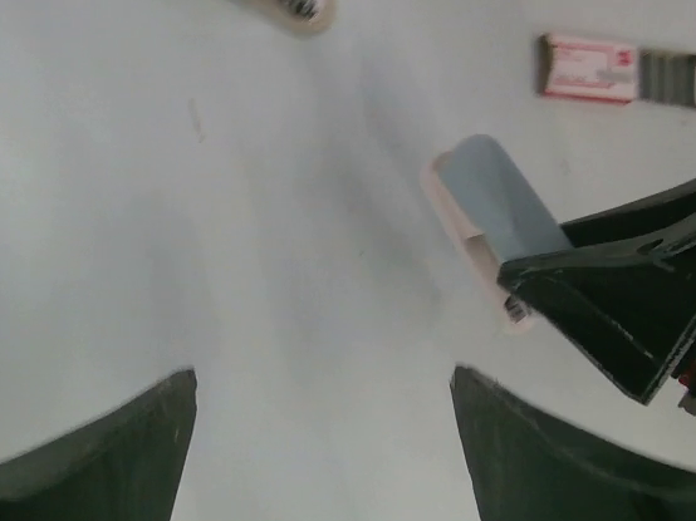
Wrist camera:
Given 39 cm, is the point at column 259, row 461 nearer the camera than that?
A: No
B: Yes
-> B
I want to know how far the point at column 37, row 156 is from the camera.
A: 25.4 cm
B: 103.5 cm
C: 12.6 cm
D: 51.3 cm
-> A
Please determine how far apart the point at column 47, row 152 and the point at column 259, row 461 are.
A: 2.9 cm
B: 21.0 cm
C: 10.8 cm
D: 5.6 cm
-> B
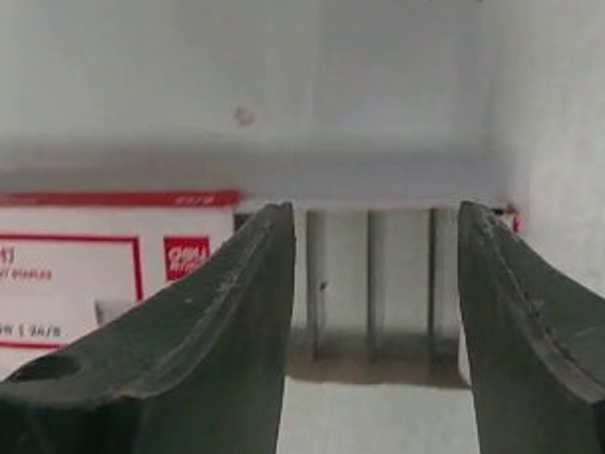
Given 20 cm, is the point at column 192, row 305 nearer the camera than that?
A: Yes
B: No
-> A
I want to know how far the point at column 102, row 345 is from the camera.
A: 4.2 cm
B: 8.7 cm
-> B
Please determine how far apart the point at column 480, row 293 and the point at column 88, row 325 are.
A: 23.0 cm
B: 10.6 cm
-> B
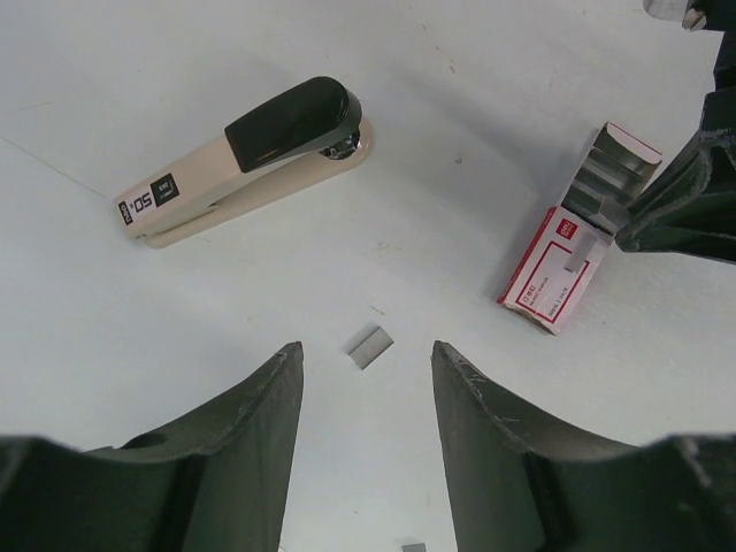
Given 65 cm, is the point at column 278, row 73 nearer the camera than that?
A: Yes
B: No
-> A
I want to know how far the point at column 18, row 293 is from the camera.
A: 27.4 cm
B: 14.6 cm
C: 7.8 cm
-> A
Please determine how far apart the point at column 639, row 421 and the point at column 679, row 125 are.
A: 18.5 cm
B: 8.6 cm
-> A
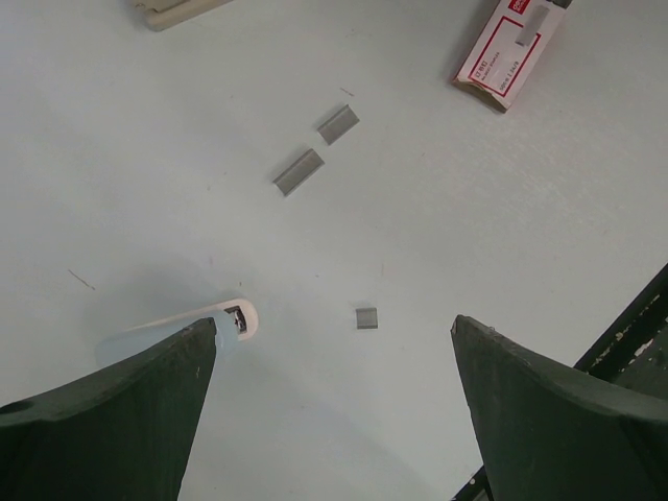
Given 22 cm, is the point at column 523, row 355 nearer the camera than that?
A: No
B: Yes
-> B
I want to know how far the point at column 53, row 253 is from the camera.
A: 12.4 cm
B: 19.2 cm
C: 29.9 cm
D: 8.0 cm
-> C
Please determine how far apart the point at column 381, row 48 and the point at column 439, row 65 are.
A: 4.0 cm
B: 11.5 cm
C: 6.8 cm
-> A
